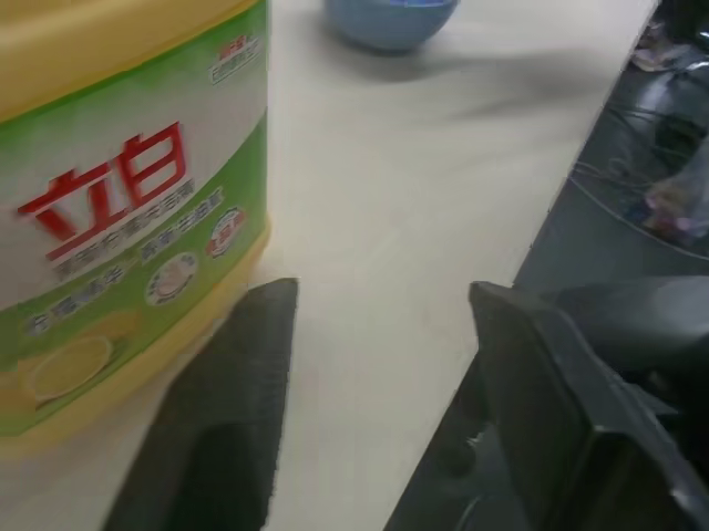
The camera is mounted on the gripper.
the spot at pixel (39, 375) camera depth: 11.8 cm
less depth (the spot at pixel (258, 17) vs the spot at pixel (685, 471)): the spot at pixel (685, 471)
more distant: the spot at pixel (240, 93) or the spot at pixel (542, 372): the spot at pixel (240, 93)
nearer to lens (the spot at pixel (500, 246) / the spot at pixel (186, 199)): the spot at pixel (186, 199)
